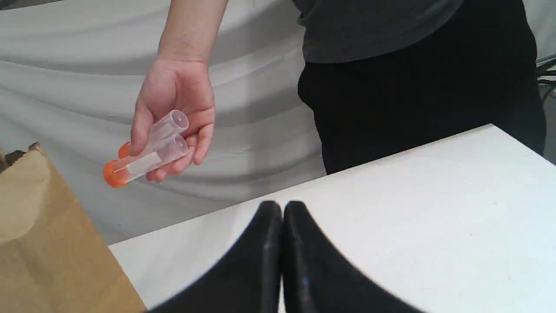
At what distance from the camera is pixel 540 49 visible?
111.4cm

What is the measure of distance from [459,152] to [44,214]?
54.5 centimetres

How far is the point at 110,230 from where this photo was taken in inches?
57.12

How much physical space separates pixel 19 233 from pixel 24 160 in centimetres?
5.6

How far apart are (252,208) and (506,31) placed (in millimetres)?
512

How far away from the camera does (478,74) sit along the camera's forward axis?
66.3 cm

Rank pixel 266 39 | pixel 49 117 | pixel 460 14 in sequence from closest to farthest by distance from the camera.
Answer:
pixel 460 14, pixel 266 39, pixel 49 117

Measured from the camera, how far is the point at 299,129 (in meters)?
1.235

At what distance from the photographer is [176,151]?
1.478 ft

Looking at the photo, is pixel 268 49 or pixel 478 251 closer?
pixel 478 251

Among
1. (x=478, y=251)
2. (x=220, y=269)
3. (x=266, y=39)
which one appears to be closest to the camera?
(x=220, y=269)

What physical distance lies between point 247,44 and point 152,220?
723 millimetres

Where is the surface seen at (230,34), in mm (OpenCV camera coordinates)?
(-148, -287, 1145)

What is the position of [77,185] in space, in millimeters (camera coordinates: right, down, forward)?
(-730, 185, 1418)

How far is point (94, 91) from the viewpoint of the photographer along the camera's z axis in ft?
4.229

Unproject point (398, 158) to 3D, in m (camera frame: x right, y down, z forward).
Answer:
(0.193, 0.040, 0.658)

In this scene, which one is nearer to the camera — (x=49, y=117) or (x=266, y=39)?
(x=266, y=39)

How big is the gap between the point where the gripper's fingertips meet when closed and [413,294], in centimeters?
32.8

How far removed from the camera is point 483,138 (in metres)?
0.615

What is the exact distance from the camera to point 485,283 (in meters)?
0.373

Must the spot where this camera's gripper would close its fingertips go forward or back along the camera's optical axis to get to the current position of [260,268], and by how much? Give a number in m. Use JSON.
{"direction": "back", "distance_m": 0.044}

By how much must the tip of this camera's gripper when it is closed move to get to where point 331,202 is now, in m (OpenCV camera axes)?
(0.076, 0.076, 0.487)

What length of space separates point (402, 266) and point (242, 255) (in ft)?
1.294

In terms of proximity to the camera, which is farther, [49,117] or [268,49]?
[49,117]

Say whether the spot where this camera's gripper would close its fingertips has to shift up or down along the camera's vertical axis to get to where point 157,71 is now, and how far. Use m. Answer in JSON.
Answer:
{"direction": "up", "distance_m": 0.104}

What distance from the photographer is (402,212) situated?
1.702 feet

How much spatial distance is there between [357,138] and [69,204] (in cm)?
55.3
